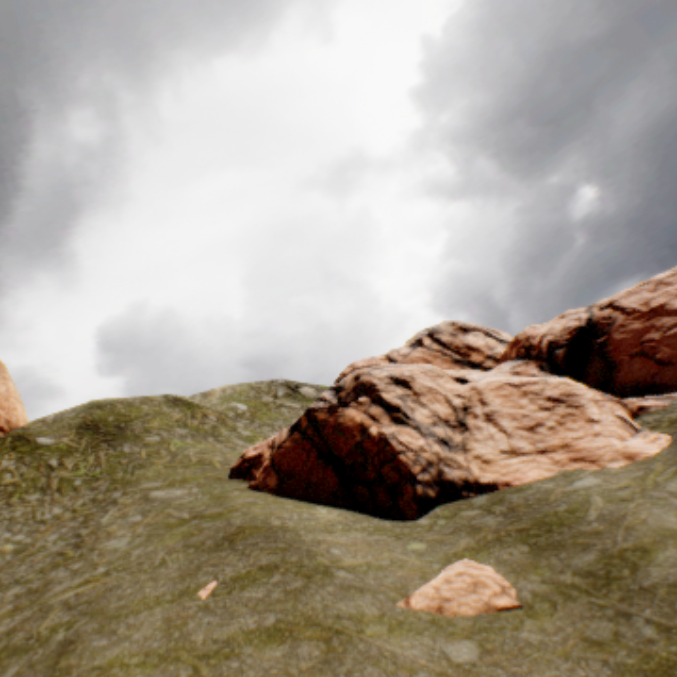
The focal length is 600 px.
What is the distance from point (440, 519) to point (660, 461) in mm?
7075

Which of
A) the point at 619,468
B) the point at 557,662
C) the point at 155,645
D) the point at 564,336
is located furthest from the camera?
the point at 564,336

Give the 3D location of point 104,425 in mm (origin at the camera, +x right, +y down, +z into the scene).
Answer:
(-16502, 6156, 40970)

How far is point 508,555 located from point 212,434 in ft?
87.3

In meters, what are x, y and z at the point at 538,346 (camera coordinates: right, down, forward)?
(9.60, 0.41, 30.61)

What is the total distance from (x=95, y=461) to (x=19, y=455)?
5.51m

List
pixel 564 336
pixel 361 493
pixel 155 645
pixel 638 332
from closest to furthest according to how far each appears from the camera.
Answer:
pixel 155 645, pixel 361 493, pixel 638 332, pixel 564 336

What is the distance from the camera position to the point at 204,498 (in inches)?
1081

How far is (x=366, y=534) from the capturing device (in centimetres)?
2078

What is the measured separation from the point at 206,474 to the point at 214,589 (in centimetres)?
1452

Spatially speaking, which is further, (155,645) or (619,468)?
(619,468)

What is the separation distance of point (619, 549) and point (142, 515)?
19644 millimetres

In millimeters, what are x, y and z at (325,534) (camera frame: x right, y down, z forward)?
(-549, 6680, 20624)

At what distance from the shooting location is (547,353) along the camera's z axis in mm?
30064

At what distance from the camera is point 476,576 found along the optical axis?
1648 centimetres

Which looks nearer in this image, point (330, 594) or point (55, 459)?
point (330, 594)

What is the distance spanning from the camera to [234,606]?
54.0 feet

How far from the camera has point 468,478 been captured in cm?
2331

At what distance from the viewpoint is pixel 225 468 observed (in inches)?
1301

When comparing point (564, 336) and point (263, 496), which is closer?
point (263, 496)

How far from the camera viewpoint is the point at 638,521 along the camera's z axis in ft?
54.6

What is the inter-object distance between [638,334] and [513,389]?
20.7 feet

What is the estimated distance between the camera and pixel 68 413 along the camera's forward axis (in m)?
44.4
